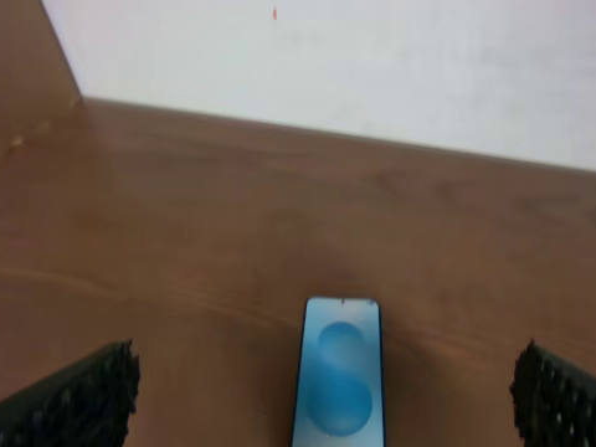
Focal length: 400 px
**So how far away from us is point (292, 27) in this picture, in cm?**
53.8 cm

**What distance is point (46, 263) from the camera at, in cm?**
45.6 cm

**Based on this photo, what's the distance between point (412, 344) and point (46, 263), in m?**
0.396 m

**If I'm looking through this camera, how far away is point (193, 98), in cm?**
65.4 cm

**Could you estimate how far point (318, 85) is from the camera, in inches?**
23.0 in

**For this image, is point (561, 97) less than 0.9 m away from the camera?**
yes

